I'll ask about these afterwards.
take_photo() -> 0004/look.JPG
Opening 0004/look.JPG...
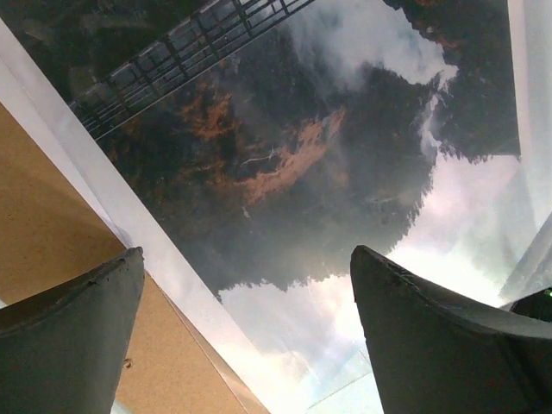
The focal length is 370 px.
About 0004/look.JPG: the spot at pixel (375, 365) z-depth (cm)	12
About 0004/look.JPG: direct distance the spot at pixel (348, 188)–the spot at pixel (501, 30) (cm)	17
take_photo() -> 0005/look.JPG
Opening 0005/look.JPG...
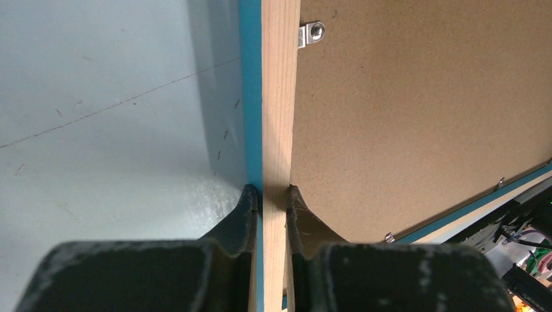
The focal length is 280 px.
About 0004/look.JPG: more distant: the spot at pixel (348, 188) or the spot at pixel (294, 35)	spot at pixel (348, 188)
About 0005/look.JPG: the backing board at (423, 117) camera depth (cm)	18
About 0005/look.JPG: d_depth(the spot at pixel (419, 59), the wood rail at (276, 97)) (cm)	4
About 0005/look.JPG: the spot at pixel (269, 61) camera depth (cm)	10
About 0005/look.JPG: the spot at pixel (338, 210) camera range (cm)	19
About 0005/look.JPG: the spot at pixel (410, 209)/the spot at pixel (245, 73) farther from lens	spot at pixel (410, 209)
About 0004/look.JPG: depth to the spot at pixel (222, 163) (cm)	16
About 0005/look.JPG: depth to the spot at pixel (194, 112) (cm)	11
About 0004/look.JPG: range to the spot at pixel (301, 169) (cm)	19
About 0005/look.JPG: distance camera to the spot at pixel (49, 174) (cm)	10
